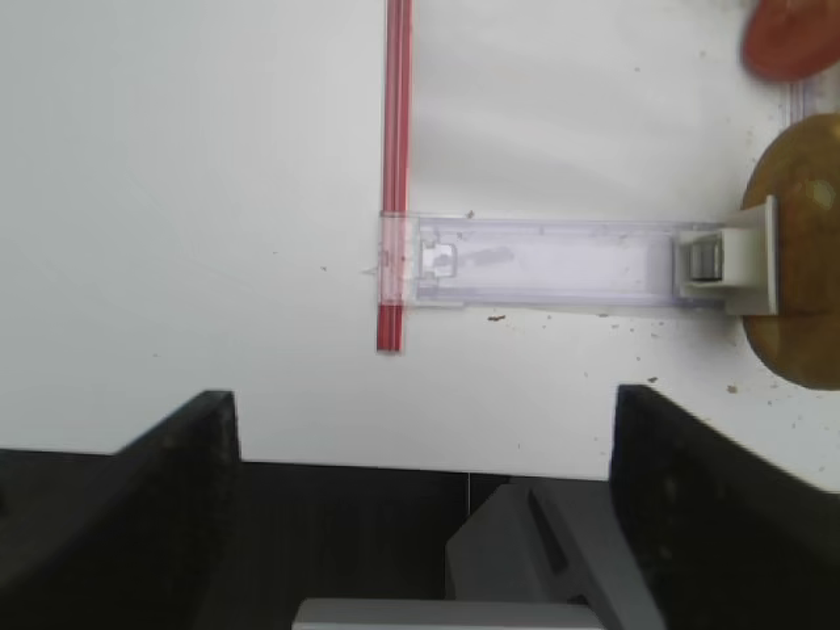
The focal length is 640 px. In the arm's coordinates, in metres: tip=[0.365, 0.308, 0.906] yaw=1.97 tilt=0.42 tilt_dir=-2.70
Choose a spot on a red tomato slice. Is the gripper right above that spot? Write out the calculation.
Red tomato slice: pixel (792, 40)
Where the gripper would land: (427, 366)
Offset right in the image ≈ 0.141 m
Offset up in the image ≈ 0.127 m
Image right, in the arm's axes = (cos(yaw), sin(yaw)) = (cos(1.97), sin(1.97)) = (-0.389, 0.921)
Image up, in the arm's axes = (-sin(yaw), cos(yaw)) = (-0.921, -0.389)
Move = offset right * image right + offset up * image up = 0.141 * (-0.389, 0.921) + 0.127 * (-0.921, -0.389) = (-0.172, 0.080) m
New position = tip + move = (0.365, 0.308) + (-0.172, 0.080) = (0.193, 0.388) m
Length of the move = sqrt((-0.172)^2 + 0.080^2) = 0.190 m
Lined up (within 0.02 m)? 0.190 >= 0.02, so no
